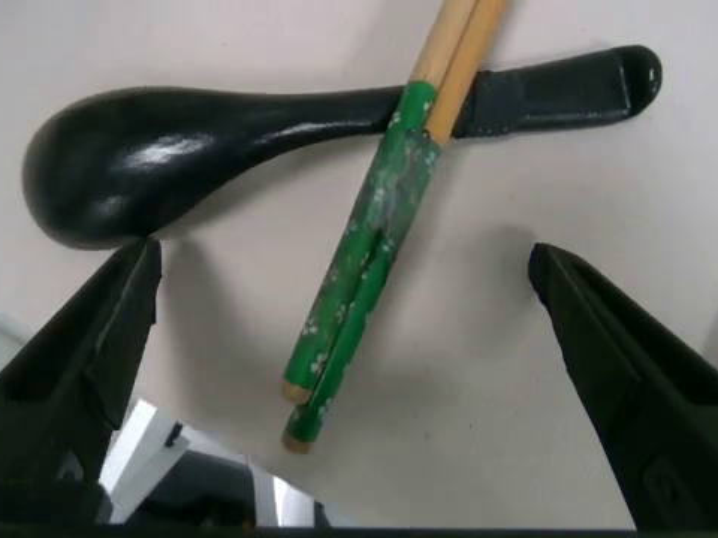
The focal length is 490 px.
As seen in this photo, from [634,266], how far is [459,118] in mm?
74

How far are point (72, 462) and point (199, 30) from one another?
0.136m

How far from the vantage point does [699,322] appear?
15.9 centimetres

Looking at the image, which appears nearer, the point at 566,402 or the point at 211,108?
the point at 211,108

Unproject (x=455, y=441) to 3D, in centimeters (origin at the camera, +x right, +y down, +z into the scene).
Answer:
(2.9, 5.2, 15.1)

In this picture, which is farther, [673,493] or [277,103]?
[277,103]

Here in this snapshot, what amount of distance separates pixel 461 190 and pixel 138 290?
10.0 cm

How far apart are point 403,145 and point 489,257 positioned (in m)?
0.051

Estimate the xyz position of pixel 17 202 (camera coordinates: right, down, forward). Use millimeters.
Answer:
(-109, -21, 145)

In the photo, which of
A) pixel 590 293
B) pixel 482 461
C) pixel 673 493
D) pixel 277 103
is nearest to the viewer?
pixel 673 493

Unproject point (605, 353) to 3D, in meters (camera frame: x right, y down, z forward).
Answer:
(0.046, 0.016, 0.096)

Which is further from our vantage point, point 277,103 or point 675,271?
point 675,271

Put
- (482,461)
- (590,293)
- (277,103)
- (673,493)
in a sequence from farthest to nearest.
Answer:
(482,461) > (277,103) > (590,293) > (673,493)

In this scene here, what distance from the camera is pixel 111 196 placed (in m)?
0.119

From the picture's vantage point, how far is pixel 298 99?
0.425 feet

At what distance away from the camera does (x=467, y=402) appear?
152 mm

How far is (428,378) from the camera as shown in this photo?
0.152 metres

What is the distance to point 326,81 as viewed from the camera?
156 millimetres

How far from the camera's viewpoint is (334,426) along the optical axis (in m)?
0.149

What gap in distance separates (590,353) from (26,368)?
0.103 m

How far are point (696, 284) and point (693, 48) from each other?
77mm

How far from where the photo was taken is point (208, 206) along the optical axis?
0.149m

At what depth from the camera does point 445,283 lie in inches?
6.07
